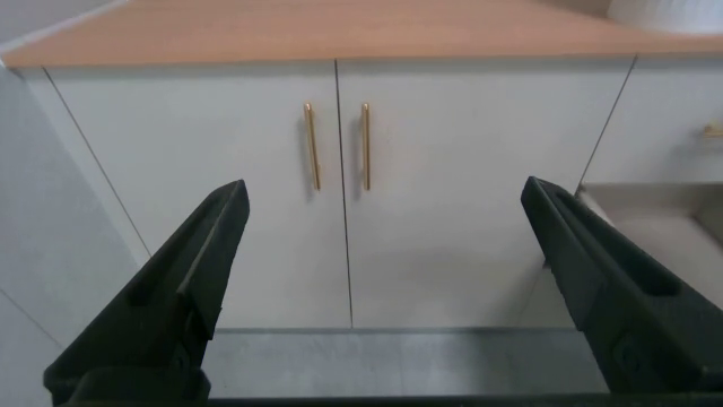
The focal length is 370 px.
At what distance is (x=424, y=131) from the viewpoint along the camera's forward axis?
56.0 cm

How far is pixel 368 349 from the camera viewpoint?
101.7 centimetres

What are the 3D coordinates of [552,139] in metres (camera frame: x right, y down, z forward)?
(0.297, -0.103, 0.571)

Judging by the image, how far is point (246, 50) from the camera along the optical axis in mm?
470

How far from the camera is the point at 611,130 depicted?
562 millimetres

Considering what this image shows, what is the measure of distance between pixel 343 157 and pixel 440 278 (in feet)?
1.217

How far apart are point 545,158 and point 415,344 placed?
0.640 metres

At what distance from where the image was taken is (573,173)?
61.5 cm

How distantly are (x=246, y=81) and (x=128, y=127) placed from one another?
20.4 cm

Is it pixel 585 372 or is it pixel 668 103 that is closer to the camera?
pixel 668 103

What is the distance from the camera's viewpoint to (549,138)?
571 millimetres

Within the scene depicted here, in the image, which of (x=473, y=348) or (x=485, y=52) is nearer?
(x=485, y=52)

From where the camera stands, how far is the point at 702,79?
511 millimetres

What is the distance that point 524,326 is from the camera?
0.924 m

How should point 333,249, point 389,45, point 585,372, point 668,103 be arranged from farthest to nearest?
point 585,372 > point 333,249 > point 668,103 > point 389,45

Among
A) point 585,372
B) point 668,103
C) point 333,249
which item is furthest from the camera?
point 585,372

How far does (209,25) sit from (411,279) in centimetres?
60.0

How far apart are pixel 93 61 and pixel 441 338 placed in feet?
3.173

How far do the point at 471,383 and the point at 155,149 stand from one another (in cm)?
88.9

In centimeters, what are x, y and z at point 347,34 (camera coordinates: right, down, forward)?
(-1.6, -23.4, 50.7)

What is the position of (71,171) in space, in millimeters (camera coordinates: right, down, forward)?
(-459, -57, 594)

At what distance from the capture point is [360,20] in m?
0.574
